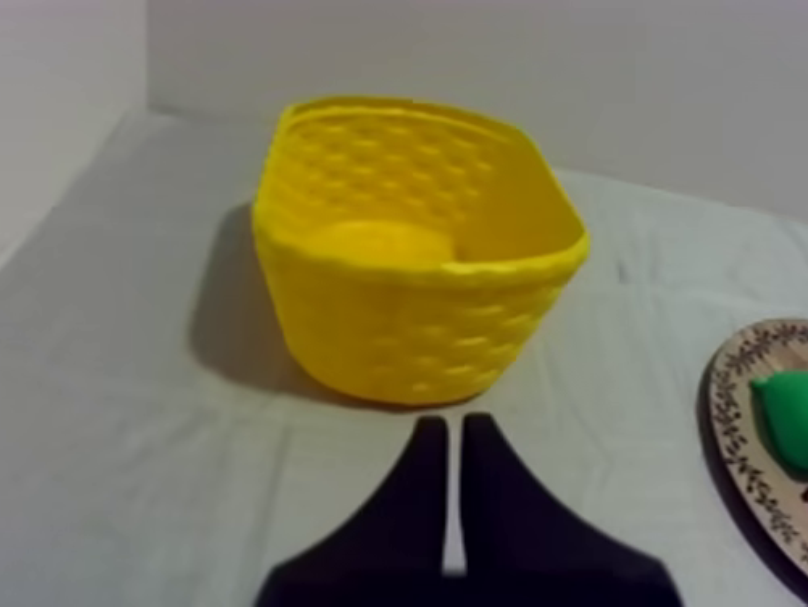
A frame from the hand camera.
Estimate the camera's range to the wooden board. around 19.0 inches
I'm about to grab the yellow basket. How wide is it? around 6.7 inches
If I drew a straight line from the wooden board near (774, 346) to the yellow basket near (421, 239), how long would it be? around 12.7 inches
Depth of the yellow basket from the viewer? around 20.8 inches
